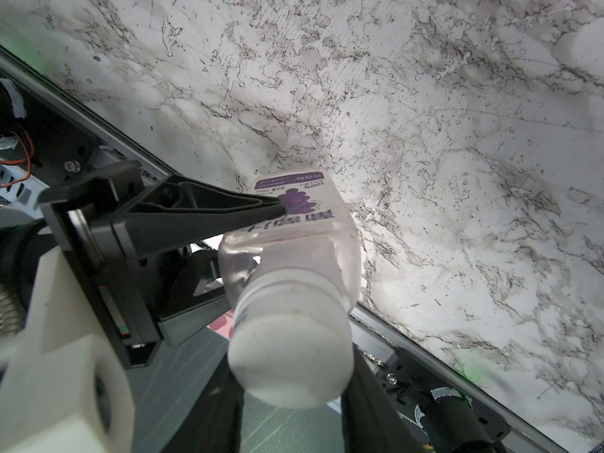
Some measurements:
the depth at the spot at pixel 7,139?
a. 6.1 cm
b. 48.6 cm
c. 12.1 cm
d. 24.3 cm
d
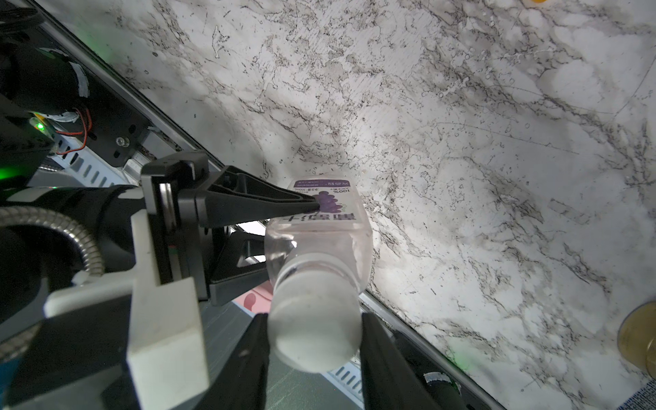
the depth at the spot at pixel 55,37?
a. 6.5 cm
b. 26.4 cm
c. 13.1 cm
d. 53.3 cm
b
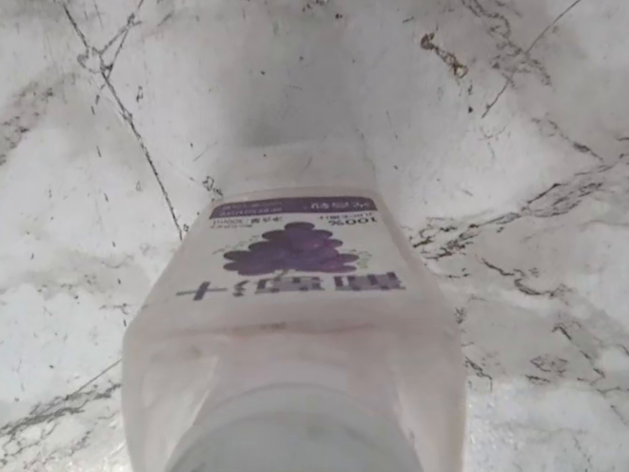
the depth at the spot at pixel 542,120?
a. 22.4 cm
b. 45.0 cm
a
